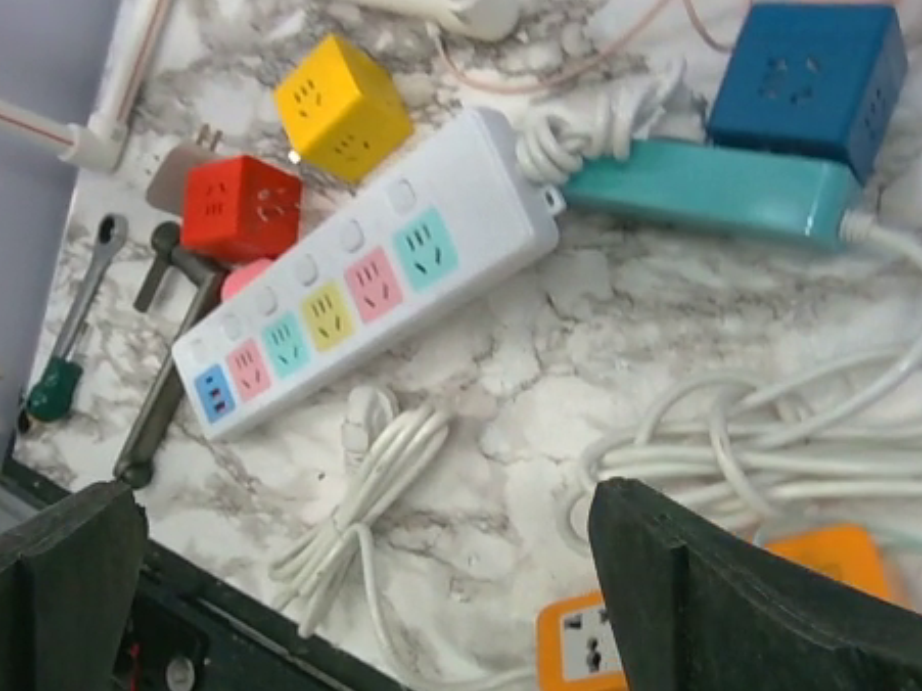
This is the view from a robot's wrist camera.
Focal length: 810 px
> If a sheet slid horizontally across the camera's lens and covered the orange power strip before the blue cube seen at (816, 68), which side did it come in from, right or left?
left
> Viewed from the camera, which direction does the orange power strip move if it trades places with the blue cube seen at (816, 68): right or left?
right
